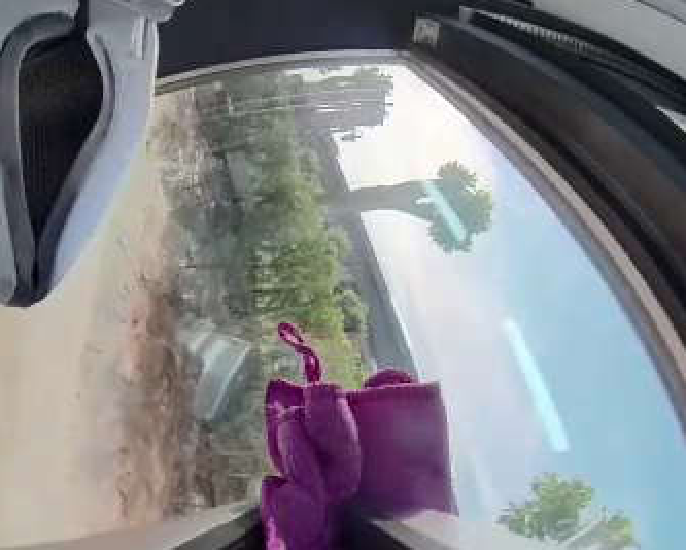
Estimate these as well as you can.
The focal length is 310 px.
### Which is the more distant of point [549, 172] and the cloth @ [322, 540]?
point [549, 172]

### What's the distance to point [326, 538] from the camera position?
about 0.076 metres

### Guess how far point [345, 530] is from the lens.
about 0.080 metres

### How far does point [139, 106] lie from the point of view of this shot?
about 0.108 metres

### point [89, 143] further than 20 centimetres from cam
no

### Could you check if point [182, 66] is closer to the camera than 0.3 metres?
no

